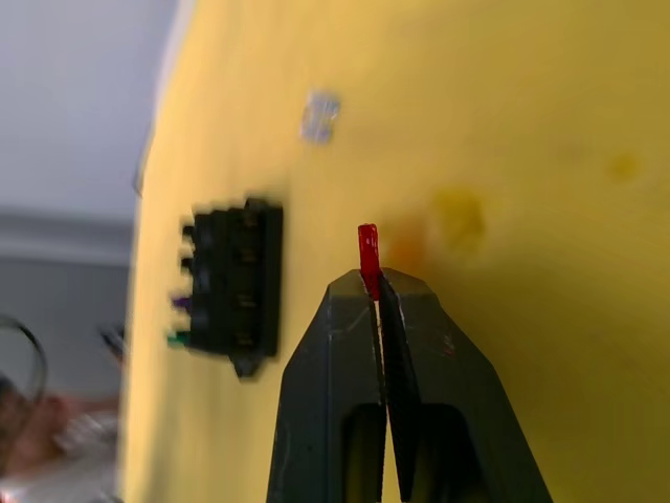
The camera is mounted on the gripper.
Question: does the spot at (356, 318) sit closer to the lens than the spot at (200, 287) does
(a) Yes
(b) No
Answer: (a) Yes

Question: does the spot at (483, 259) sit closer to the lens than the spot at (437, 366) does
(a) No
(b) Yes
Answer: (a) No

Question: How far is the spot at (361, 294) from me, looking through this camera?
(a) 33 cm
(b) 13 cm
(c) 8 cm
(d) 20 cm
Answer: (c) 8 cm

Question: If I'm looking through this camera, how far away is the spot at (293, 379)?
(a) 19 cm
(b) 4 cm
(c) 6 cm
(d) 11 cm
Answer: (c) 6 cm

Question: Tell me the distance from the camera to the spot at (602, 290).
(a) 7 cm
(b) 65 cm
(c) 15 cm
(d) 31 cm
Answer: (a) 7 cm

Question: Tell me how far it is between the spot at (483, 259) and the spot at (293, 379).
(a) 3 cm
(b) 7 cm
(c) 5 cm
(d) 10 cm
Answer: (c) 5 cm

